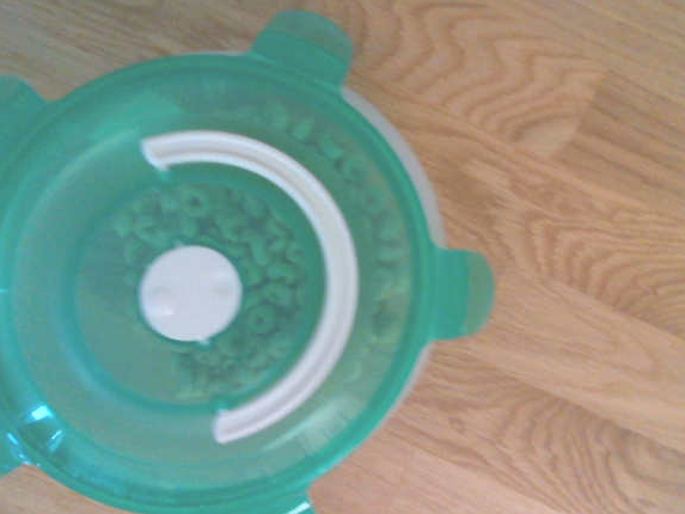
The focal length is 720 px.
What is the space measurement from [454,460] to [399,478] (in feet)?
0.090

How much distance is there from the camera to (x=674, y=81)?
1.107 feet

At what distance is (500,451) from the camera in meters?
0.344

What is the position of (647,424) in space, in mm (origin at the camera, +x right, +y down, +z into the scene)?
(144, 79, 344)

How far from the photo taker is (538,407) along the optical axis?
0.344m

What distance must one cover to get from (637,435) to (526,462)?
0.054 metres

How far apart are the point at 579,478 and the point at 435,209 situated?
0.144 metres

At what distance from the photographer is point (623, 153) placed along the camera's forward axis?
1.116 ft

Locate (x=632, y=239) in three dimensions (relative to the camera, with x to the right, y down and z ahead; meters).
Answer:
(0.137, -0.008, 0.342)

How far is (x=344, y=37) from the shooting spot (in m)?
0.334

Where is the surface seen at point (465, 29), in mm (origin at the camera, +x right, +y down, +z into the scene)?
(57, -106, 336)

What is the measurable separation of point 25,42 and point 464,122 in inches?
8.02

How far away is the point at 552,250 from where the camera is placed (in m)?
0.342

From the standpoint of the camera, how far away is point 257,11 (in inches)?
13.18

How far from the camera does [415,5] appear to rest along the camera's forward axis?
33.6cm

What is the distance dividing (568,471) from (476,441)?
0.046 metres

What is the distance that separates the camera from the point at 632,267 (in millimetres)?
342

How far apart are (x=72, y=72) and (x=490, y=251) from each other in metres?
0.210
